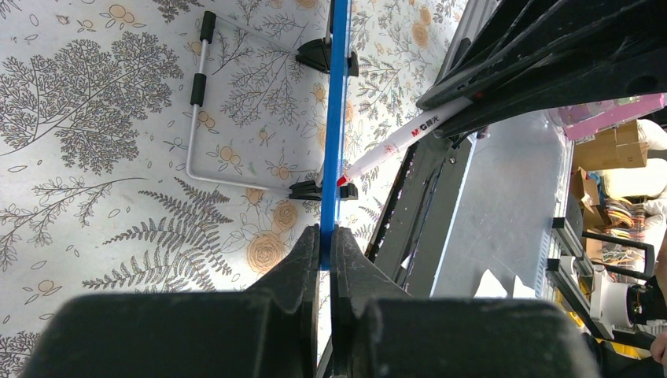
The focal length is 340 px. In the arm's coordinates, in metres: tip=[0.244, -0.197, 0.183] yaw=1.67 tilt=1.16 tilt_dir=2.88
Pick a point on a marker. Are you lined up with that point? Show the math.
Marker: at (429, 120)
Spot straight below the gripper: (202, 240)
Error right in the picture ≈ 0.040 m
Error up in the picture ≈ 0.055 m
Picture right, in the arm's axes = (cos(yaw), sin(yaw)) = (cos(1.67), sin(1.67)) = (-0.099, 0.995)
Picture up, in the arm's axes = (-sin(yaw), cos(yaw)) = (-0.995, -0.099)
Move = error right × picture right + error up × picture up = 0.040 × (-0.099, 0.995) + 0.055 × (-0.995, -0.099) = (-0.059, 0.034) m
Target = tip + move = (0.244, -0.197) + (-0.059, 0.034) = (0.185, -0.163) m
Length of the move = √((-0.059)² + 0.034²) = 0.068 m
Lined up (within 0.02 m)? 0.068 ≥ 0.02, so no
